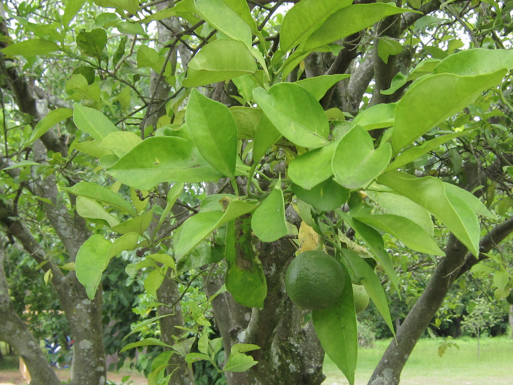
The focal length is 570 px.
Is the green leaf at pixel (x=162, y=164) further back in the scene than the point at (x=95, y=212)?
No
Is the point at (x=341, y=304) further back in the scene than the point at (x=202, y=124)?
Yes
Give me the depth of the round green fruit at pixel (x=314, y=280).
52.1 centimeters
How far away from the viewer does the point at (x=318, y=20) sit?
49.2 centimeters
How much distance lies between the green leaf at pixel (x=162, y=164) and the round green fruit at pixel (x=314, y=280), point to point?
17.3 centimeters
